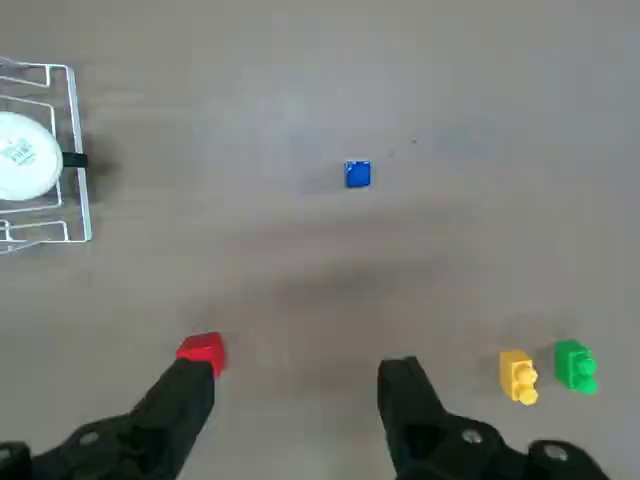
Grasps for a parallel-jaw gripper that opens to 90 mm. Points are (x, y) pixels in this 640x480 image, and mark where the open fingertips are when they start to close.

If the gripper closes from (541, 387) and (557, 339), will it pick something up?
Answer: No

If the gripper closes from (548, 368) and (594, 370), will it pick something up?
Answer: Yes

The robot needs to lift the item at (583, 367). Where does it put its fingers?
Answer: [[563, 387], [579, 339]]

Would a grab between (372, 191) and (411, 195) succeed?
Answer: No

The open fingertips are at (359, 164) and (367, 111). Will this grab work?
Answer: No

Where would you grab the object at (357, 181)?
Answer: [[338, 173], [374, 173]]

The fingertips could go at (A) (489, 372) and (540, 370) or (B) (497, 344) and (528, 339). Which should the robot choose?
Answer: A

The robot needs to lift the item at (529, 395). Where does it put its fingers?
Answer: [[487, 378], [541, 365]]

